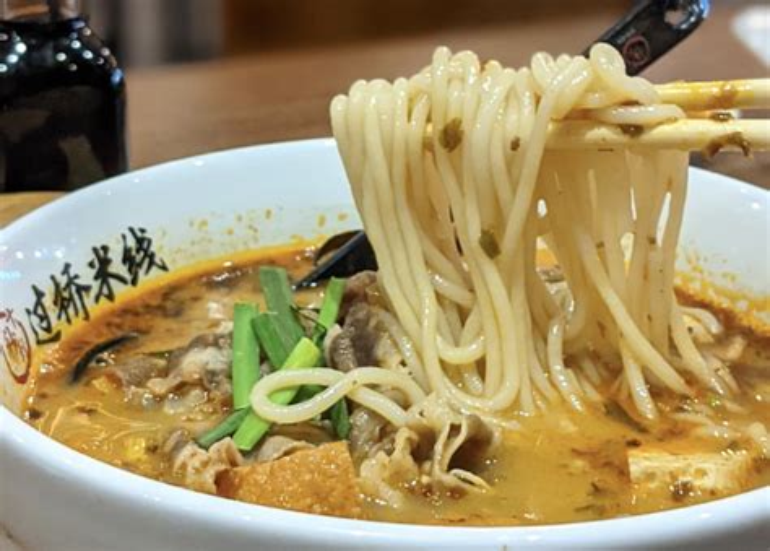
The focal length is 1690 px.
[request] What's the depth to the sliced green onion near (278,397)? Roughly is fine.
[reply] It's about 19 in away.
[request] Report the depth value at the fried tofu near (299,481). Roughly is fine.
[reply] Roughly 17 in.
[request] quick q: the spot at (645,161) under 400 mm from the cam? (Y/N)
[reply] N
